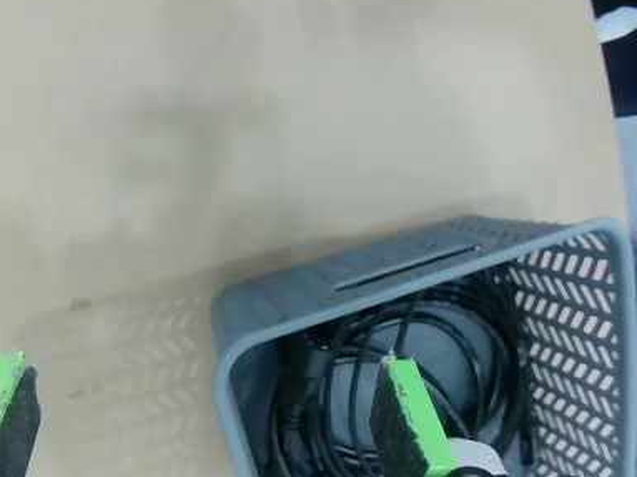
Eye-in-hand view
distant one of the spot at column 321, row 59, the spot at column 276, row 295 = The spot at column 321, row 59
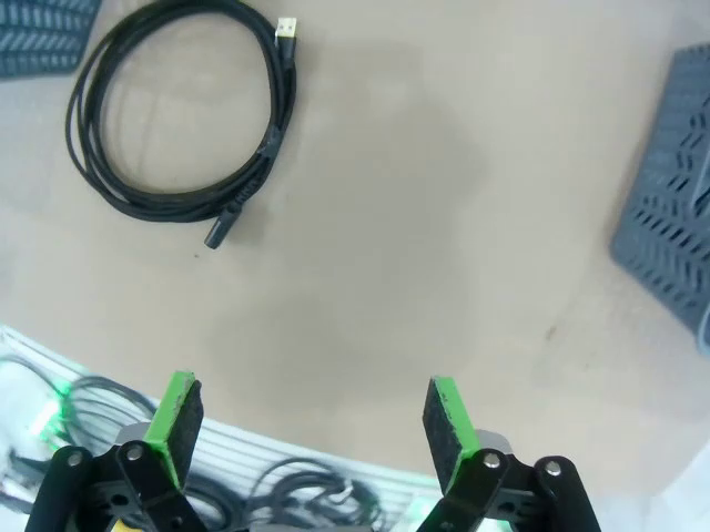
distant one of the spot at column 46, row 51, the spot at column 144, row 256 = The spot at column 144, row 256
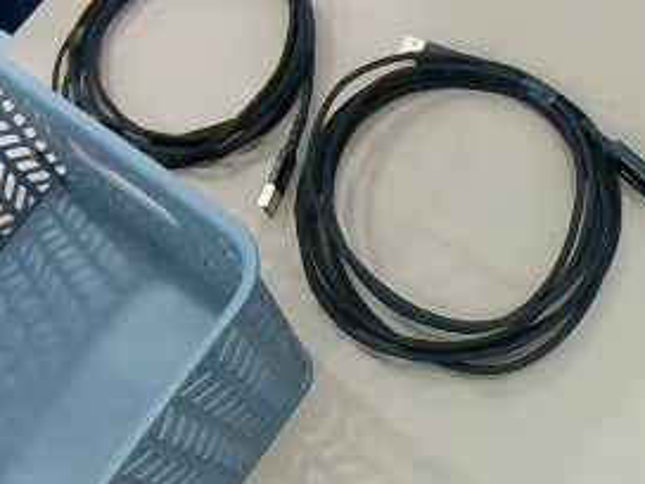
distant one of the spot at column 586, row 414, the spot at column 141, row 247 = The spot at column 141, row 247
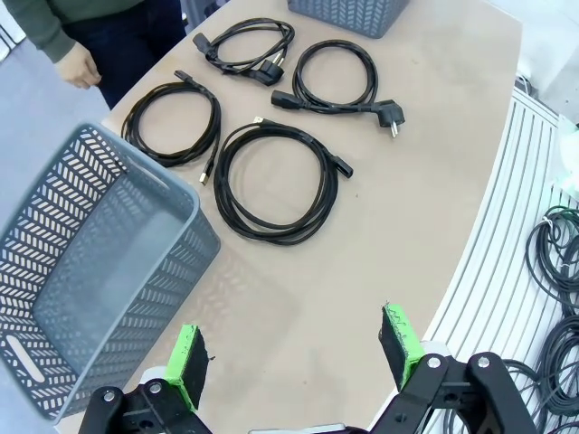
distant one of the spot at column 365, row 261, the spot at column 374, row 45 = The spot at column 374, row 45
